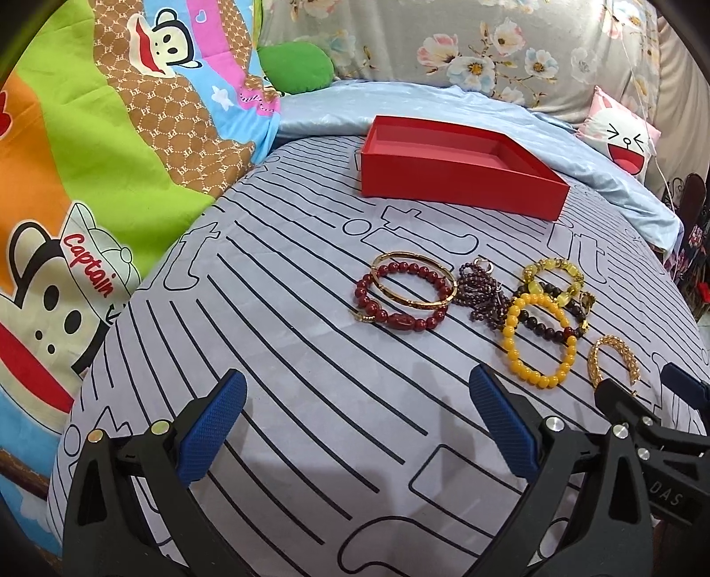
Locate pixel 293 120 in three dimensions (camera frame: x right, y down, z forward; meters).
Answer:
(-0.118, -0.321, 0.443)

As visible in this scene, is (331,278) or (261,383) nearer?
(261,383)

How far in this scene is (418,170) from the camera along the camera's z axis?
0.808 feet

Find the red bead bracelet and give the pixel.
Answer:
(401,294)

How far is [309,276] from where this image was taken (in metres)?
0.20

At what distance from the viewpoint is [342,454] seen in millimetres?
113

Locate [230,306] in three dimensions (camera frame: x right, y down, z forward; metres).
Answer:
(-0.087, 0.013, 0.177)

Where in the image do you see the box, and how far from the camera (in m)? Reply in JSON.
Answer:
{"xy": [461, 171], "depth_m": 0.240}

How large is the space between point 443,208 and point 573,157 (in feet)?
1.66

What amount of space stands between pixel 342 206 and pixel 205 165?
9.81 inches

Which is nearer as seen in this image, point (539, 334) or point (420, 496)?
point (420, 496)

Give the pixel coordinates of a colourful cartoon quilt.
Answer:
[89,177]

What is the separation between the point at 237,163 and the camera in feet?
1.16

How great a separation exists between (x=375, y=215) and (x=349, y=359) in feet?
0.49

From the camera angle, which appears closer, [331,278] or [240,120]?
[331,278]

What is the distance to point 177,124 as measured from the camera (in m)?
0.29

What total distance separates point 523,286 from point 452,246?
0.07m

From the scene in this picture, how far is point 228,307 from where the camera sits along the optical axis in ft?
0.58

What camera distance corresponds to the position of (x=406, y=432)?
0.394ft

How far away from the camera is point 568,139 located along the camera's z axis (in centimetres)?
65.9
